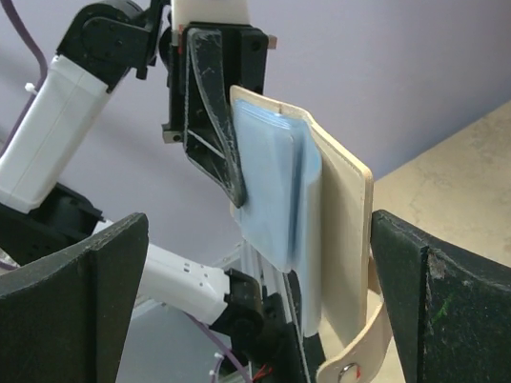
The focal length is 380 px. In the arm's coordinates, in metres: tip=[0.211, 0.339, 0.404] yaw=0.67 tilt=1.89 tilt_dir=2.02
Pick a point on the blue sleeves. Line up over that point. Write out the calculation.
Blue sleeves: at (273, 191)
Where the gripper would land: (334, 313)
Error right in the picture: about -0.005 m
Error up in the picture: about 0.056 m
Picture right, in the arm's axes = (cos(yaw), sin(yaw)) = (cos(0.67), sin(0.67)) = (0.784, 0.621)
Picture up, in the arm's axes = (-sin(yaw), cos(yaw)) = (-0.621, 0.784)
Move = error right * picture right + error up * picture up = -0.005 * (0.784, 0.621) + 0.056 * (-0.621, 0.784) = (-0.039, 0.041) m
Target = tip + move = (0.211, 0.339) + (-0.039, 0.041) = (0.172, 0.380) m
Length of the move = sqrt((-0.039)^2 + 0.041^2) = 0.057 m
Lined up before the move (within 0.02 m)? 0.057 >= 0.02, so no
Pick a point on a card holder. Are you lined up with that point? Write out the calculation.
Card holder: at (344, 220)
Where the gripper would land: (334, 313)
Error right in the picture: about 0.028 m
Error up in the picture: about 0.003 m
Picture right, in the arm's axes = (cos(yaw), sin(yaw)) = (cos(0.67), sin(0.67)) = (0.784, 0.621)
Picture up, in the arm's axes = (-sin(yaw), cos(yaw)) = (-0.621, 0.784)
Move = error right * picture right + error up * picture up = 0.028 * (0.784, 0.621) + 0.003 * (-0.621, 0.784) = (0.020, 0.020) m
Target = tip + move = (0.211, 0.339) + (0.020, 0.020) = (0.231, 0.359) m
Length of the move = sqrt(0.020^2 + 0.020^2) = 0.028 m
Lined up (within 0.02 m)? 0.028 >= 0.02, so no
